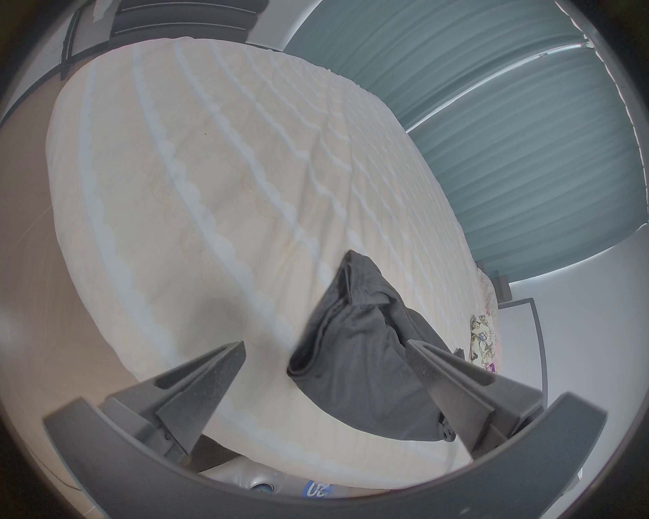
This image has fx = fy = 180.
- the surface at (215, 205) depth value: 13.5 cm.
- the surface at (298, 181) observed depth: 20.3 cm.
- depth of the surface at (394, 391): 18.6 cm.
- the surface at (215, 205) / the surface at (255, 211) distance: 3.8 cm.
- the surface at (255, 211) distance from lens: 15.9 cm.
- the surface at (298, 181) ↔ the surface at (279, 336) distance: 17.3 cm.
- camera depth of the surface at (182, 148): 12.3 cm.
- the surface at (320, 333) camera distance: 15.6 cm.
